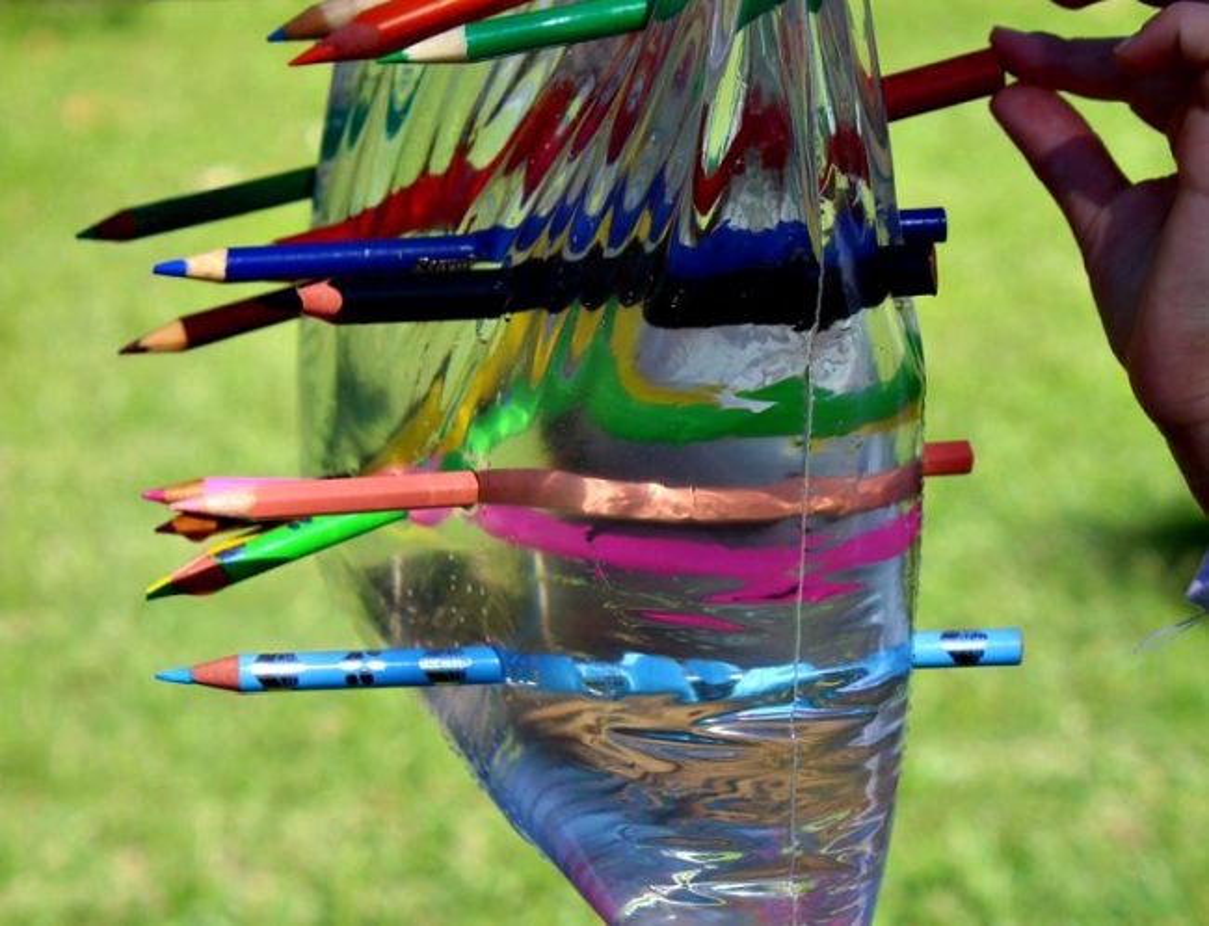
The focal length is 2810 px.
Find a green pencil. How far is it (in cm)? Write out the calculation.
Location: (266, 553)
Endpoints: (147, 592), (406, 512)
Span in pixels = sqrt((406 - 147)**2 + (592 - 512)**2) = 271 px
Physical span ~ 5.4 cm
Depth = focal length * physical span / span in pixels = 2810 * 5.4 / 271 = 56.0 cm
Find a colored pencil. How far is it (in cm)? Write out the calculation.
Location: (573, 674)
Endpoints: (157, 674), (1020, 659)
Span in pixels = sqrt((1020 - 157)**2 + (674 - 659)**2) = 863 px
Physical span ~ 17.5 cm
Depth = focal length * physical span / span in pixels = 2810 * 17.5 / 863 = 57.0 cm
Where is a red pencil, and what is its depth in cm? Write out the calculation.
Location: (575, 491)
Endpoints: (173, 508), (971, 463)
Span in pixels = sqrt((971 - 173)**2 + (508 - 463)**2) = 799 px
Physical span ~ 15.6 cm
Depth = focal length * physical span / span in pixels = 2810 * 15.6 / 799 = 54.9 cm
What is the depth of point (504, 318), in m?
0.566
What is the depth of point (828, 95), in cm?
53.1
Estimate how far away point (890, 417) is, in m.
0.546
